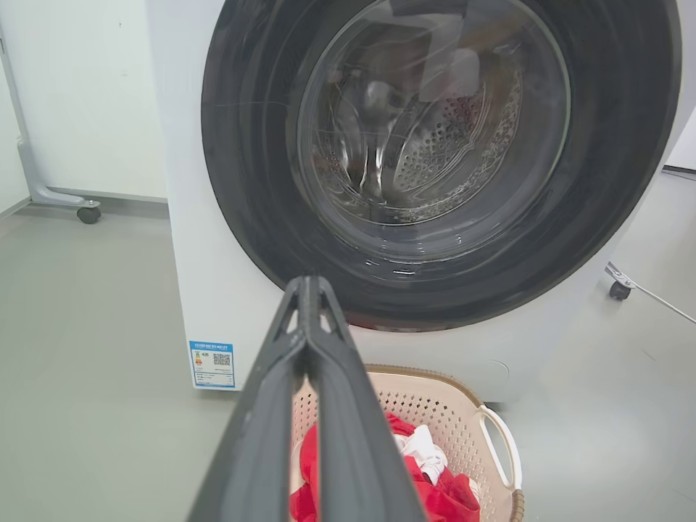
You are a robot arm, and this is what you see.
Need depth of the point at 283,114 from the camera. 36.1 centimeters.
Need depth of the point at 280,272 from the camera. 43.2 centimeters.
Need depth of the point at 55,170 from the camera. 99.8 centimeters.
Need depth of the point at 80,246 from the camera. 86.3 centimeters.
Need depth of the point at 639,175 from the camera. 41.8 centimeters.
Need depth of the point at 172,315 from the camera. 72.4 centimeters.
